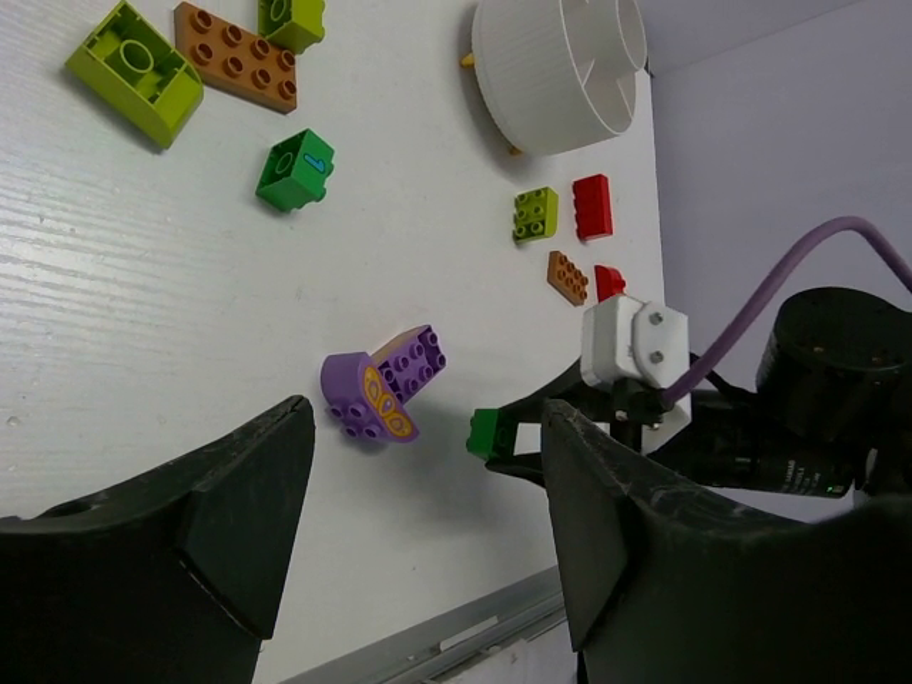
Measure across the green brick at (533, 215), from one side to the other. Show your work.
Real span ≈ 3.6 cm
Edges: (515, 215), (556, 215)
Span in the image = 556 - 515 = 41 px
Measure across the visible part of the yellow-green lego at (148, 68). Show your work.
Real span ≈ 3.7 cm
Edges: (115, 107), (170, 44)
Span in the image = √((170 - 115)² + (107 - 44)²) = 84 px
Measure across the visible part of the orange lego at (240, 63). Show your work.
Real span ≈ 6.4 cm
Edges: (176, 33), (296, 90)
Span in the image = √((296 - 176)² + (90 - 33)²) = 133 px
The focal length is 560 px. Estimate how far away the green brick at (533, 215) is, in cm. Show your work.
Depth = focal length × real span / span in the image = 560 × 3.6 / 41 = 49.2 cm
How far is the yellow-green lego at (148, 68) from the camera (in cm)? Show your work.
Depth = focal length × real span / span in the image = 560 × 3.7 / 84 = 24.7 cm
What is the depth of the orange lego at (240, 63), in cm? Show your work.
Depth = focal length × real span / span in the image = 560 × 6.4 / 133 = 26.9 cm
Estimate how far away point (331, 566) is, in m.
0.314
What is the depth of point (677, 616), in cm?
6.1
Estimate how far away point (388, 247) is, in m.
0.371
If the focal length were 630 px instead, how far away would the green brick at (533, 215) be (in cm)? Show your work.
Depth = focal length × real span / span in the image = 630 × 3.6 / 41 = 55.3 cm
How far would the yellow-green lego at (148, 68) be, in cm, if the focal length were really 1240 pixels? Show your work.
Depth = focal length × real span / span in the image = 1240 × 3.7 / 84 = 54.6 cm
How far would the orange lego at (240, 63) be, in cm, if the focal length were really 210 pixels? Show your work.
Depth = focal length × real span / span in the image = 210 × 6.4 / 133 = 10.1 cm
